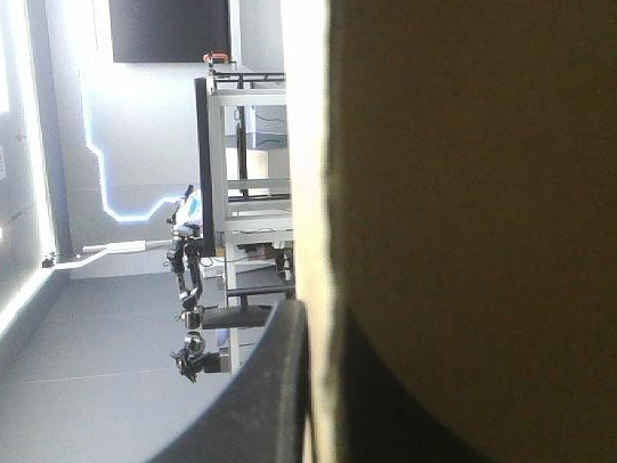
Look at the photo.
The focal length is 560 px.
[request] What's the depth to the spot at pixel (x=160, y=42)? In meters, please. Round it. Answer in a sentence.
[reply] The camera is separated from the spot at pixel (x=160, y=42) by 4.35m.
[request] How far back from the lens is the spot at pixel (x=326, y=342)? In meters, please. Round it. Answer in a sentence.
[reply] From the lens, the spot at pixel (x=326, y=342) is about 0.10m away.
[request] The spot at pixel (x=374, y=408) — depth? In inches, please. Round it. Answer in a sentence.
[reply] Measured from the camera, the spot at pixel (x=374, y=408) is 3in away.
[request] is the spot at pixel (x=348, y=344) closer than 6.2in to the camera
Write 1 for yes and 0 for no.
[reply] 1
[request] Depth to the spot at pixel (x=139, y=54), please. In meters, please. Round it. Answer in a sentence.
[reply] The camera sees the spot at pixel (x=139, y=54) at a depth of 4.37m.
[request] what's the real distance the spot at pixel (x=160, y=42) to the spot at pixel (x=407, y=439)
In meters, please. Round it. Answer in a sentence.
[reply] The segment joining the spot at pixel (x=160, y=42) and the spot at pixel (x=407, y=439) has a length of 4.69m.
